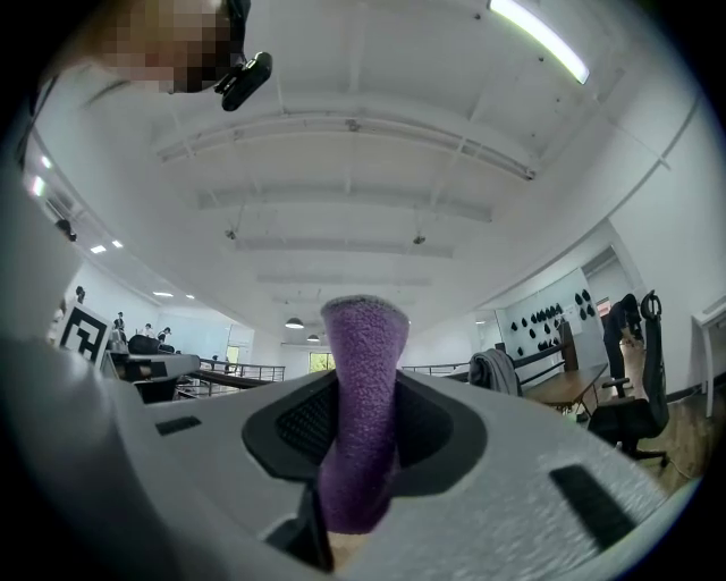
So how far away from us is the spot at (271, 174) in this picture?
Maybe 2.18 meters.
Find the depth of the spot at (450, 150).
The depth is 1.71 meters.
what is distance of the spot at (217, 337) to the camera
That's 4.50 meters.
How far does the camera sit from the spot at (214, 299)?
Close to 3.65 meters.
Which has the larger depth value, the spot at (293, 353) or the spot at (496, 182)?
That would be the spot at (293, 353).
